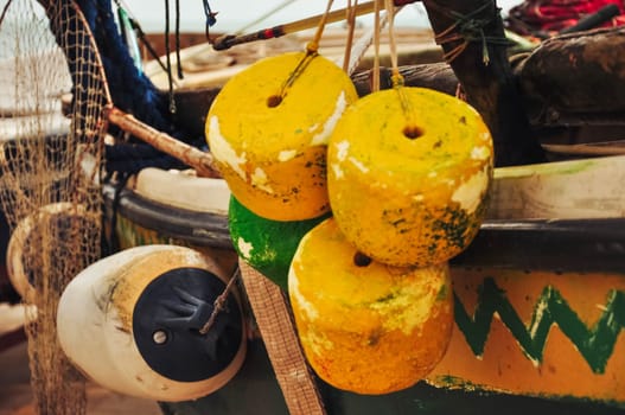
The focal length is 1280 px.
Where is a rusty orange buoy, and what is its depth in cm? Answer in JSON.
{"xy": [367, 314], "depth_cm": 154.8}
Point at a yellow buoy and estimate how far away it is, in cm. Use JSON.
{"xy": [410, 176], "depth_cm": 147.0}
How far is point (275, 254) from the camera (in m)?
1.746
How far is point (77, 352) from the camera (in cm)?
212.0
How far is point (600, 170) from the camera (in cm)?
163.5
